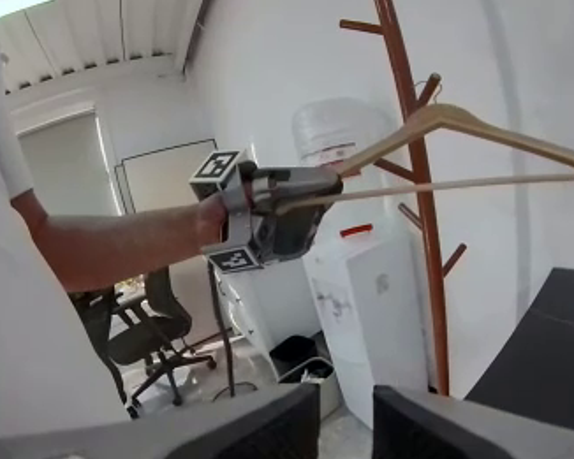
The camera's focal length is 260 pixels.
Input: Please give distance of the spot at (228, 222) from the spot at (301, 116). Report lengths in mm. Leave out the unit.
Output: 600
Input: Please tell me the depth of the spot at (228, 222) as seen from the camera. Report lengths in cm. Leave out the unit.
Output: 32.6
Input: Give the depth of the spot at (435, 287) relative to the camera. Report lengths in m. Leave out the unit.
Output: 0.466
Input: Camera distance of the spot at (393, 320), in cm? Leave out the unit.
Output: 82.1
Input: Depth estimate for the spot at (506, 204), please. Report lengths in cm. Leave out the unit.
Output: 51.7
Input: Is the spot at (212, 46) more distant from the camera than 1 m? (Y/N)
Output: Y.
